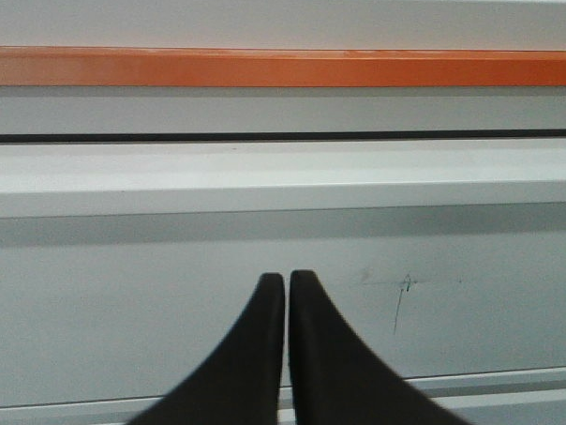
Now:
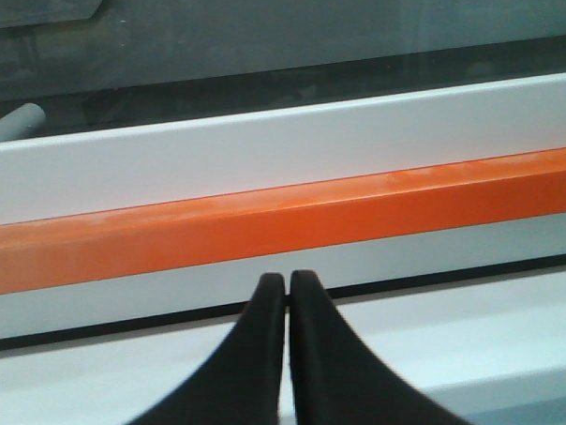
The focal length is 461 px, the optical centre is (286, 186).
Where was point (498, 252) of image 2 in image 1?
[419, 120]
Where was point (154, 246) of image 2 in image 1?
[193, 67]
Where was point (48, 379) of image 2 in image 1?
[108, 155]
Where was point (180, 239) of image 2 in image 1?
[210, 65]
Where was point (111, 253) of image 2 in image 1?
[165, 69]
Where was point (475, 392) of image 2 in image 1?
[386, 188]
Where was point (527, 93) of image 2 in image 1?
[448, 4]
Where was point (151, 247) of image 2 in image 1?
[191, 68]
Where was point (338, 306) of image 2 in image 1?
[307, 141]
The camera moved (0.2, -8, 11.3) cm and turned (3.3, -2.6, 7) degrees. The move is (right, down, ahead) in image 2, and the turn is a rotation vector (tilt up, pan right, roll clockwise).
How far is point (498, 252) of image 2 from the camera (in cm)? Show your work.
Match in image 1: (419, 120)
Lens distortion: small
Without the rotation = (419, 120) rotated by (-3.3, 2.6, -7) degrees = (433, 129)
Shift in y = 129 - 252 = -123 px
Pixels from centre = 129 - 186 = -57 px
Depth = (focal length * move down - pixels from centre * move ahead) / shift = (461 * (-8) - (-57) * 11.3) / (-123) = (-3688 - (-644.1)) / (-123) = -3043.9 / (-123) = 24.7 cm
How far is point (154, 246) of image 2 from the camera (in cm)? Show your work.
Match in image 1: (193, 67)
Lens distortion: small
Without the rotation = (193, 67) rotated by (-3.3, 2.6, -7) degrees = (204, 106)
Shift in y = 106 - 246 = -140 px
Pixels from centre = 106 - 186 = -80 px
Depth = (focal length * move down - pixels from centre * move ahead) / shift = (461 * (-8) - (-80) * 11.3) / (-140) = (-3688 - (-904)) / (-140) = -2784 / (-140) = 19.9 cm
